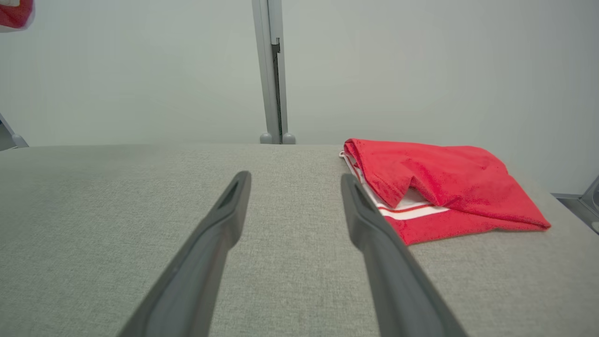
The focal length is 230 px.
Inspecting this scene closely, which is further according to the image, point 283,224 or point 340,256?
point 283,224

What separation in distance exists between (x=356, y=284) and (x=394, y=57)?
53.8cm

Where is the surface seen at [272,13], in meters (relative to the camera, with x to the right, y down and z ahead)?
(-0.059, -0.355, 0.526)

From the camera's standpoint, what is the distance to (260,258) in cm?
21.0

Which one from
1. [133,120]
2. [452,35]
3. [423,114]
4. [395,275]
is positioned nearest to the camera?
[395,275]

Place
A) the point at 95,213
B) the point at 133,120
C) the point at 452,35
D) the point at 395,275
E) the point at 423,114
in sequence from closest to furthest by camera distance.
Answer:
1. the point at 395,275
2. the point at 95,213
3. the point at 452,35
4. the point at 423,114
5. the point at 133,120

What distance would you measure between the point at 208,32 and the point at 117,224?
50.1cm

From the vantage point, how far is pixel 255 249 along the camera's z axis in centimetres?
21.7

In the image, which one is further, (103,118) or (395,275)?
(103,118)

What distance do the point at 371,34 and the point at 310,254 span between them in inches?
20.52

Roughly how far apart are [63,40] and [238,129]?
535 mm

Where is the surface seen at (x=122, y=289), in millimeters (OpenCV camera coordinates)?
(-150, 106, 188)

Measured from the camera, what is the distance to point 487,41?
1.642 feet

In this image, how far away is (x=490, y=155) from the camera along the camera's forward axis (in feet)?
0.988

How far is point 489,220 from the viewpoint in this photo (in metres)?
0.232

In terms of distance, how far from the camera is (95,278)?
196 mm

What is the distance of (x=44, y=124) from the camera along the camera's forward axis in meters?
0.766

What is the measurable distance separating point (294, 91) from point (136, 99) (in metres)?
0.480

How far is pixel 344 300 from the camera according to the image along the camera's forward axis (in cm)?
18.0

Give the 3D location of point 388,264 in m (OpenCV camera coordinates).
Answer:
(0.026, 0.029, 0.066)

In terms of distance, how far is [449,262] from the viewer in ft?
0.669

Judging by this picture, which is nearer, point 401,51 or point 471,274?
point 471,274

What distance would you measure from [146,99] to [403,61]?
0.724 m
